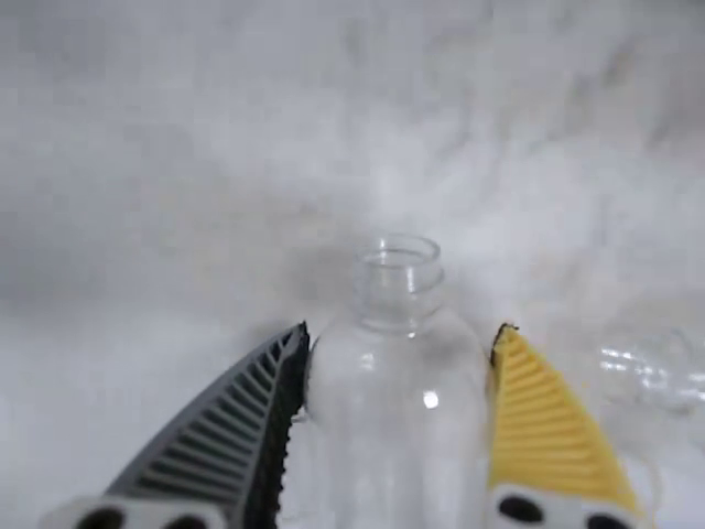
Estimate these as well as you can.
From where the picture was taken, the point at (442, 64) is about 12 cm away.
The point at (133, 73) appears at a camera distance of 12 cm.
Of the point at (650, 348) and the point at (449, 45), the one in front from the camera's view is the point at (449, 45).
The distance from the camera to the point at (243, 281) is 14 cm.
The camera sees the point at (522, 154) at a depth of 13 cm.
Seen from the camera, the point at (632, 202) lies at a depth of 13 cm.
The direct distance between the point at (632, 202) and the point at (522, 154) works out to 3 cm.
